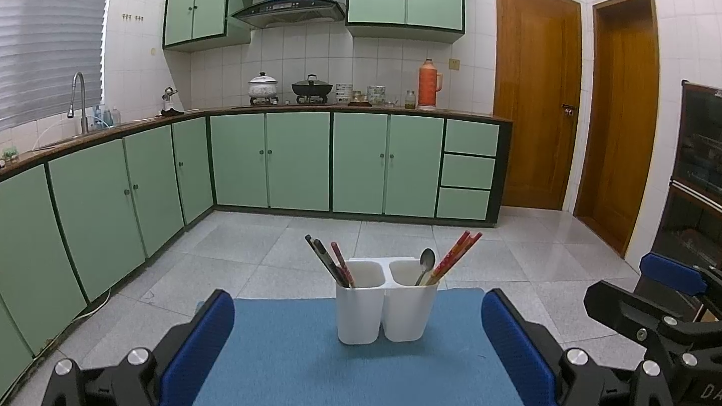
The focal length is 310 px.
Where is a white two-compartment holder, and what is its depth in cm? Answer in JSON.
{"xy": [385, 297], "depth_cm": 42.8}
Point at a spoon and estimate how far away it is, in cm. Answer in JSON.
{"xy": [427, 259], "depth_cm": 46.7}
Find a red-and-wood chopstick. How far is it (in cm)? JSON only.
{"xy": [351, 284], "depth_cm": 40.6}
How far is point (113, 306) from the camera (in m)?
1.08
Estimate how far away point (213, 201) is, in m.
2.24
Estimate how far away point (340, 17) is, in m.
2.06
